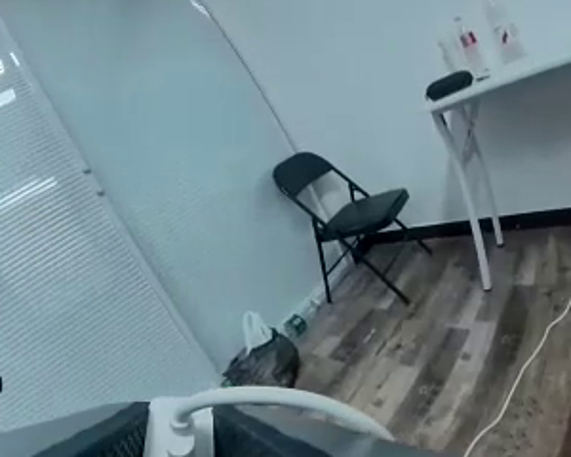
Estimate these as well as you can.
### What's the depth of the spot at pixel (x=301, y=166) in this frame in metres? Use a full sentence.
The scene depth at the spot at pixel (x=301, y=166) is 1.66 m.

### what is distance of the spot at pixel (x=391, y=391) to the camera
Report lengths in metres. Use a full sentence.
The camera is separated from the spot at pixel (x=391, y=391) by 0.95 m.

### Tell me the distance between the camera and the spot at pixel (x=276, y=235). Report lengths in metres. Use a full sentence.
In this image, the depth of the spot at pixel (x=276, y=235) is roughly 1.60 m.

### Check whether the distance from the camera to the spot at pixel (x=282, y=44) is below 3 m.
Yes

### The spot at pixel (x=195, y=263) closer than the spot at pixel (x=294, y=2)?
Yes

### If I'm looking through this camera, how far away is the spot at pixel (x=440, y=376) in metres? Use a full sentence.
From the lens, the spot at pixel (x=440, y=376) is about 0.92 m away.

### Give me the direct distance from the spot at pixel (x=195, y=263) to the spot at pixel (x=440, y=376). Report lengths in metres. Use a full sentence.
The straight-line distance between the spot at pixel (x=195, y=263) and the spot at pixel (x=440, y=376) is 1.07 m.

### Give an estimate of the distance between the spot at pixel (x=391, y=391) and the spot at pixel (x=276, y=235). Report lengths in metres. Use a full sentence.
Between the spot at pixel (x=391, y=391) and the spot at pixel (x=276, y=235), the distance is 0.94 m.

